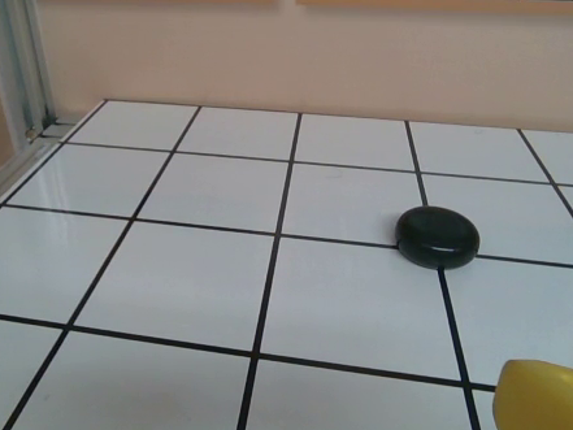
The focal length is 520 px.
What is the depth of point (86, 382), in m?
0.240
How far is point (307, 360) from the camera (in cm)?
25.0
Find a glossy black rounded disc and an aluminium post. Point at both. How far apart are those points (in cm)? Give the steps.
Glossy black rounded disc: at (438, 235), depth: about 30.8 cm
Aluminium post: at (12, 7), depth: about 47.5 cm
Gap in the image plane: about 38.5 cm
Depth gap = 47.5 - 30.8 = 16.7 cm
Total distance = sqrt(gap in the image plane^2 + depth gap^2) = sqrt(38.5^2 + 16.7^2) = 42.0 cm
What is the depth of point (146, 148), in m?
0.441
